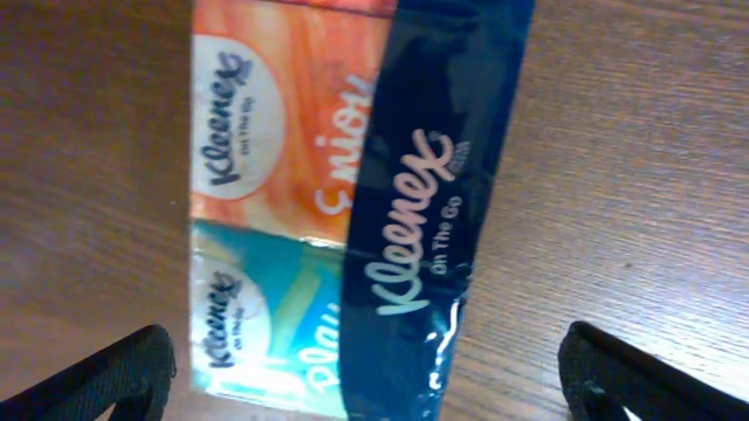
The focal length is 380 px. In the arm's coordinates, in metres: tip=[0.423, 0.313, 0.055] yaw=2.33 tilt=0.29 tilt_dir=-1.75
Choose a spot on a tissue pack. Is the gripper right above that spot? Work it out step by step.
Tissue pack: pixel (351, 211)
Going straight down, the gripper lands at: (371, 343)
Error right in the picture ≈ -0.005 m
Error up in the picture ≈ 0.035 m
Picture right, in the arm's axes = (cos(yaw), sin(yaw)) = (cos(2.33), sin(2.33)) = (-0.688, 0.725)
Picture up, in the arm's axes = (-sin(yaw), cos(yaw)) = (-0.725, -0.688)
Move = error right × picture right + error up × picture up = -0.005 × (-0.688, 0.725) + 0.035 × (-0.725, -0.688) = (-0.022, -0.028) m
New position = tip + move = (0.423, 0.313) + (-0.022, -0.028) = (0.401, 0.285) m
Length of the move = √((-0.022)² + (-0.028)²) = 0.036 m
Lined up (within 0.02 m)? 0.036 ≥ 0.02, so no
